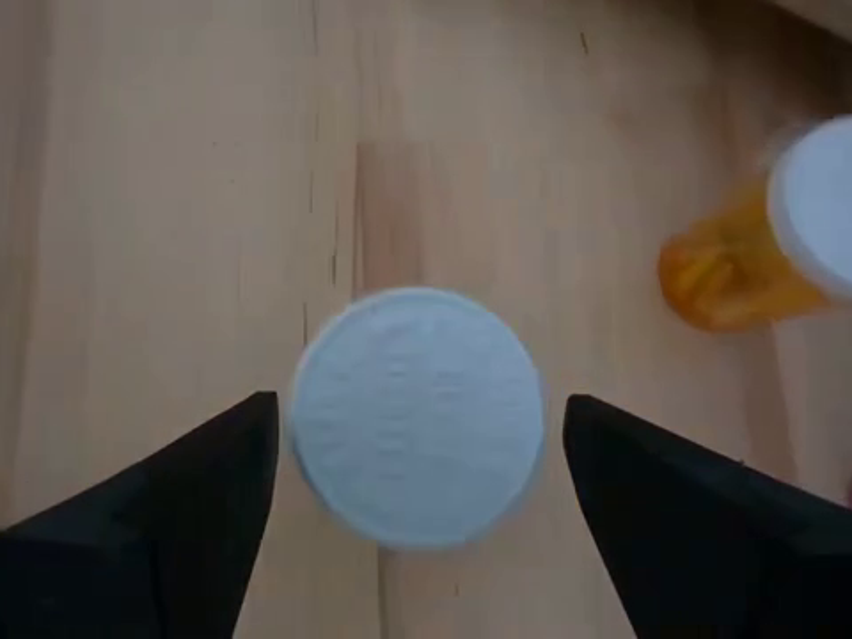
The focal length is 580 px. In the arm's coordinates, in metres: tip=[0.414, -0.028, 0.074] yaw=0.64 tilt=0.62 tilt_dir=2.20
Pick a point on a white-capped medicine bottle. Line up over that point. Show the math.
White-capped medicine bottle: pixel (416, 418)
Where the gripper would land: (433, 425)
Gap right in the picture ~ -0.004 m
Gap up in the picture ~ 0.000 m
Picture right, in the arm's axes = (cos(yaw), sin(yaw)) = (cos(0.64), sin(0.64)) = (0.802, 0.597)
Picture up, in the arm's axes = (-sin(yaw), cos(yaw)) = (-0.597, 0.802)
Move = gap right * picture right + gap up * picture up = -0.004 * (0.802, 0.597) + 0.000 * (-0.597, 0.802) = (-0.003, -0.002) m
Goal = tip + move = (0.414, -0.028) + (-0.003, -0.002) = (0.411, -0.030) m
Distance to move = sqrt((-0.003)**2 + (-0.002)**2) = 0.004 m
Lined up to begin with (within 0.02 m)? 0.004 < 0.02, so yes
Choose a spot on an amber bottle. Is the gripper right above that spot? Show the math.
Amber bottle: pixel (803, 220)
Where the gripper would land: (433, 425)
Gap right in the picture ~ 0.091 m
Gap up in the picture ~ 0.049 m
Picture right, in the arm's axes = (cos(yaw), sin(yaw)) = (cos(0.64), sin(0.64)) = (0.802, 0.597)
Picture up, in the arm's axes = (-sin(yaw), cos(yaw)) = (-0.597, 0.802)
Move = gap right * picture right + gap up * picture up = 0.091 * (0.802, 0.597) + 0.049 * (-0.597, 0.802) = (0.044, 0.094) m
Goal = tip + move = (0.414, -0.028) + (0.044, 0.094) = (0.458, 0.066) m
Distance to move = sqrt(0.044**2 + 0.094**2) = 0.104 m
Lined up (within 0.02 m)? 0.104 >= 0.02, so no
